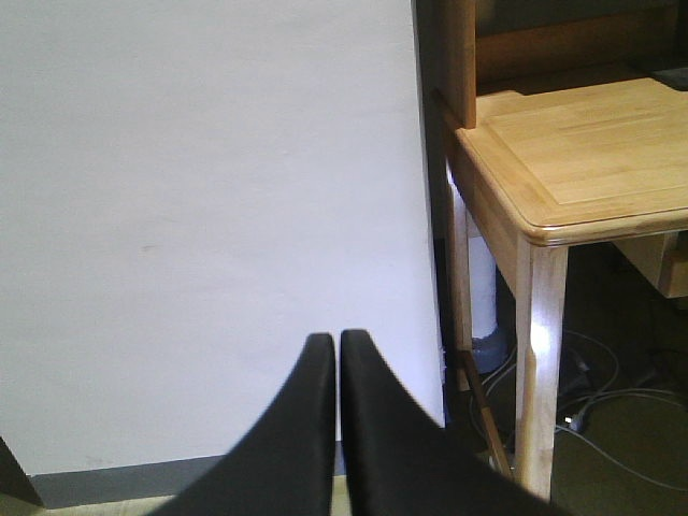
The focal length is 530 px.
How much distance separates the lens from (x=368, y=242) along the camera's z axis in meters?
0.868

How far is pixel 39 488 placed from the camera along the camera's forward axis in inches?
46.34

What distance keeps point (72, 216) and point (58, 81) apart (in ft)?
0.692

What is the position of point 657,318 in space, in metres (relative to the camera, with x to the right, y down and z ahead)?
(0.855, 0.220, 1.420)

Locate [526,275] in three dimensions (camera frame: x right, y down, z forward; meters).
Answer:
(0.213, 0.045, 0.590)

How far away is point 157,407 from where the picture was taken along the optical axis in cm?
104.4

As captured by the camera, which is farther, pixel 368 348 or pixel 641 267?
pixel 641 267

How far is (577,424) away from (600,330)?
326 millimetres

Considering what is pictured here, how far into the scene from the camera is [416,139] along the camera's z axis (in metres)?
0.780

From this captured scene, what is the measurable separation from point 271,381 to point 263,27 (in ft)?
2.082

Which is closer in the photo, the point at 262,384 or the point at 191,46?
the point at 191,46

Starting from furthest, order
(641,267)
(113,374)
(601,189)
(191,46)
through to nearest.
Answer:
1. (113,374)
2. (191,46)
3. (641,267)
4. (601,189)

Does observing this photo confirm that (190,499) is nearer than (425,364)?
Yes

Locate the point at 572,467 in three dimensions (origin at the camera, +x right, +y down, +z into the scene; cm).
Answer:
(49.6, 48.0, 111.5)

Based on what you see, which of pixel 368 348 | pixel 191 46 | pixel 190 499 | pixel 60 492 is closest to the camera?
pixel 190 499

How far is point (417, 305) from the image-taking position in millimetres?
935

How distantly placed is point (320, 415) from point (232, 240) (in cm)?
79.4

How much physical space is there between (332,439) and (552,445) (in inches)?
29.34

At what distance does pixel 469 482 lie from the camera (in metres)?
0.064

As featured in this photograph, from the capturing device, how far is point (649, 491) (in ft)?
3.425

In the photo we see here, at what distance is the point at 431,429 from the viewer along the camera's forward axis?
7.8cm

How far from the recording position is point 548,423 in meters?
0.694

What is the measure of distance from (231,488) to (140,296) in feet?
2.974
